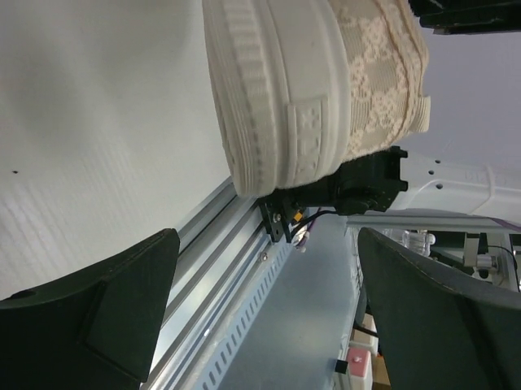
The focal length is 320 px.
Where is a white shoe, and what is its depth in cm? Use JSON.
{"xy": [278, 58], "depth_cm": 9.8}
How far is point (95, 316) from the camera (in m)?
0.080
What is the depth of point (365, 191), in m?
0.384
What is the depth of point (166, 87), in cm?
25.1
